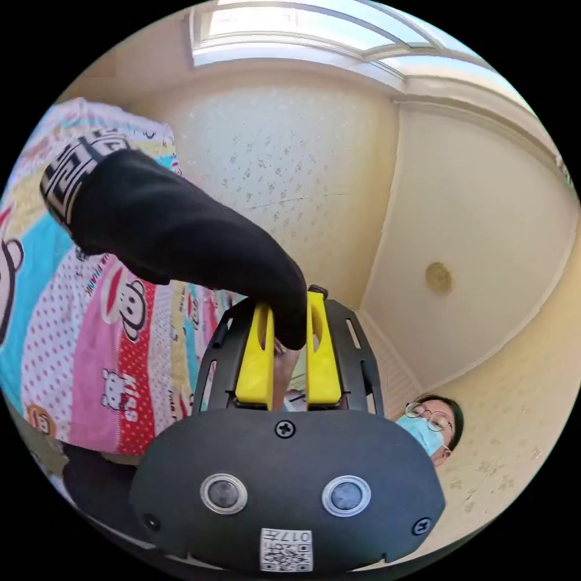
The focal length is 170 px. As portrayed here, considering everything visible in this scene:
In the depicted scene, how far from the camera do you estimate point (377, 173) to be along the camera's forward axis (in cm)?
152.0

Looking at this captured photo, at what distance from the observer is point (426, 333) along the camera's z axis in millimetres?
2035

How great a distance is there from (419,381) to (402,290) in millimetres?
1770

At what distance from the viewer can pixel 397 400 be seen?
96.88 inches

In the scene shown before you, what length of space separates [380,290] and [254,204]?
241.0 centimetres

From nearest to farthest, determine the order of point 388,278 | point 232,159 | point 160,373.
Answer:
point 160,373, point 232,159, point 388,278

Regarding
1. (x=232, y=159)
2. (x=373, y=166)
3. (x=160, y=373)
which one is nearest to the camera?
(x=160, y=373)

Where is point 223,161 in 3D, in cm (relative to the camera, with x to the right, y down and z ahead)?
(-56.0, -109.9, 103.7)

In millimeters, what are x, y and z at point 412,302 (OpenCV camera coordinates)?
(1757, 69, 2154)

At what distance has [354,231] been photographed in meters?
2.029

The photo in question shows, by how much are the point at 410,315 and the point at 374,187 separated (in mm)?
1886

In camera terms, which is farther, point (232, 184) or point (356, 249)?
point (356, 249)

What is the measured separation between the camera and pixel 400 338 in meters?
2.620

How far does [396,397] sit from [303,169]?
12.202 ft

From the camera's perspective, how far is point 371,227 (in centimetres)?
206.6

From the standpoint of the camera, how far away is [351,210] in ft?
5.898

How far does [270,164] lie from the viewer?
1.195 metres

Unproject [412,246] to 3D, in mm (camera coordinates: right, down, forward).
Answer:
(1542, -666, 1830)

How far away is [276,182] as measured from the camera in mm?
1329

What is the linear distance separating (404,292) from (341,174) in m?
1.840

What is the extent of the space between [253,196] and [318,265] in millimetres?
1225

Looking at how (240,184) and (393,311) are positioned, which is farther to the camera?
(393,311)

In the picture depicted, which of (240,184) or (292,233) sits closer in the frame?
(240,184)
